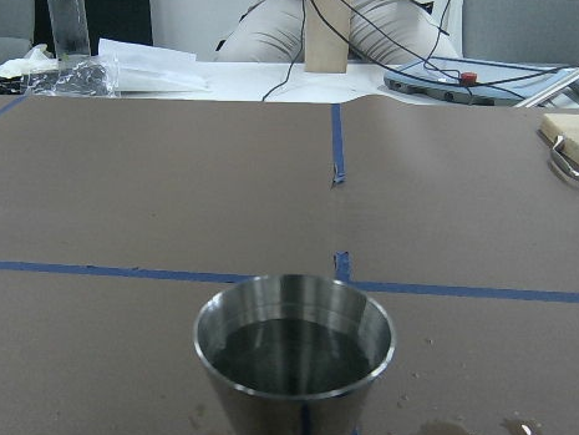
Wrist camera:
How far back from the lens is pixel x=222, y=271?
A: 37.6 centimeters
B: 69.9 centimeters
A
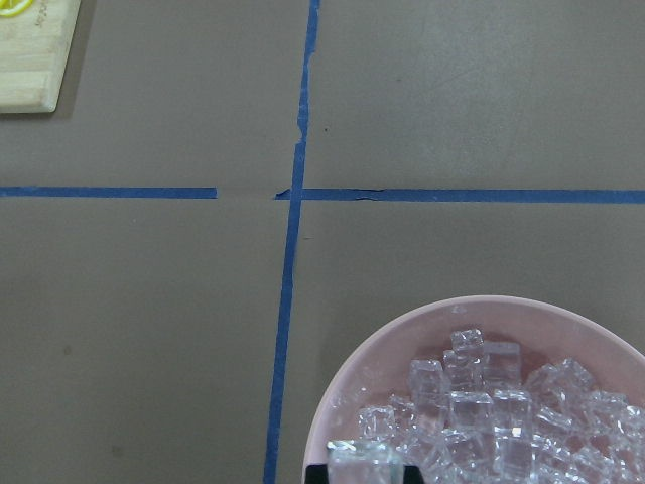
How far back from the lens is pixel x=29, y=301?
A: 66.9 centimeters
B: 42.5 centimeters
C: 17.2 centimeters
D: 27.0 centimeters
B
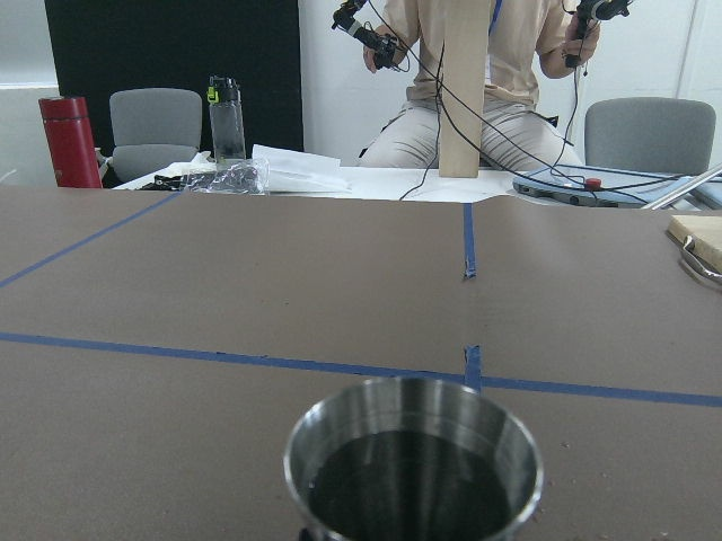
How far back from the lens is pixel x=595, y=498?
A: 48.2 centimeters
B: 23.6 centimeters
B
